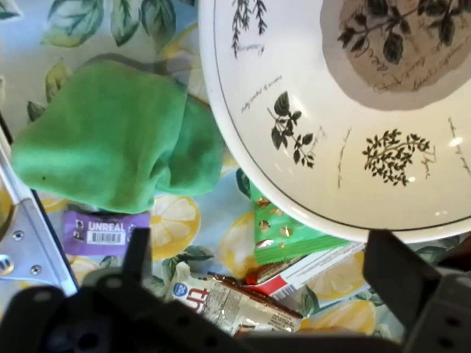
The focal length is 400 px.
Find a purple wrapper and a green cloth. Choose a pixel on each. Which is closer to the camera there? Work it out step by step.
Purple wrapper: at (102, 233), depth: about 35.0 cm
Green cloth: at (102, 137), depth: about 28.4 cm
Depths: 28.4 < 35.0
Closer: green cloth
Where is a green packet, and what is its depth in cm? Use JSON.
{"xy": [288, 228], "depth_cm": 35.5}
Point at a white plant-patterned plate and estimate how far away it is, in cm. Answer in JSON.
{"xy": [326, 202], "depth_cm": 30.8}
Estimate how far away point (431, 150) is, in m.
0.333
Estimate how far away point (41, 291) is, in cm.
10.7
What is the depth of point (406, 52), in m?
0.305
